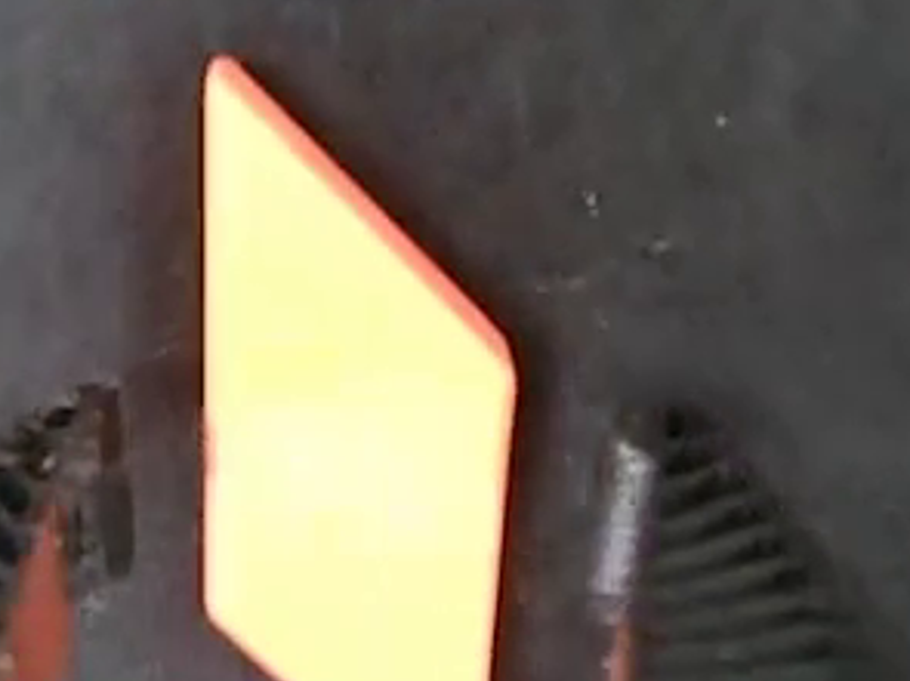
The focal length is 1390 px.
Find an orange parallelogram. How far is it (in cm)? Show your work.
Position in the image: (359, 383)
Edge pixels: (208, 446), (507, 446)
Size in the image = 507 - 208 = 299 px
Real size ~ 2.7 cm
Depth = focal length * real size / size in the image = 1390 * 2.7 / 299 = 12.6 cm
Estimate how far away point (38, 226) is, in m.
0.122
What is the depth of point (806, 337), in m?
0.121
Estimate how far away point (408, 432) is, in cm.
12.3
